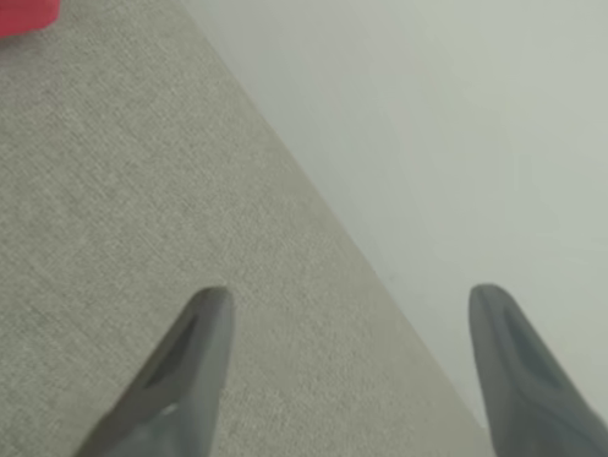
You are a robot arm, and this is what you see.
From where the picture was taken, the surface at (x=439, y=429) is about 17.5 inches away.
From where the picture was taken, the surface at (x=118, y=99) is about 11.5 inches away.
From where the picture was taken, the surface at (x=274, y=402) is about 11.3 inches away.
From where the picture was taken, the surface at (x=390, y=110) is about 23.6 inches away.
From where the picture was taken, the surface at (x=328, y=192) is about 25.9 inches away.
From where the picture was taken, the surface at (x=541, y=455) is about 2.8 inches away.
